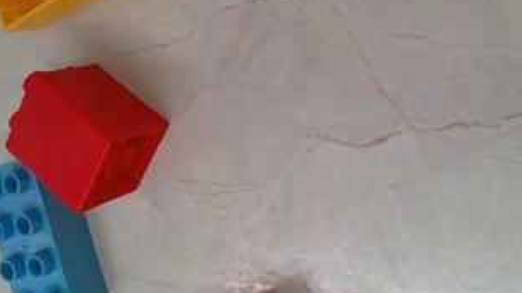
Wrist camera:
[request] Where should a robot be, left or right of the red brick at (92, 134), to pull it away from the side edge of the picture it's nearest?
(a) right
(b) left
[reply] a
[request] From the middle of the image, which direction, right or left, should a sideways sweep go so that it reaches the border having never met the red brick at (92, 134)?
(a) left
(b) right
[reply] b
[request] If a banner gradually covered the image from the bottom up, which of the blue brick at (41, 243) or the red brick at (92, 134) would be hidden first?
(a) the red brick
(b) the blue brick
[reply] b
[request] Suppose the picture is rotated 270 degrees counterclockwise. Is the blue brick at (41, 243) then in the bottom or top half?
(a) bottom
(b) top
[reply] b
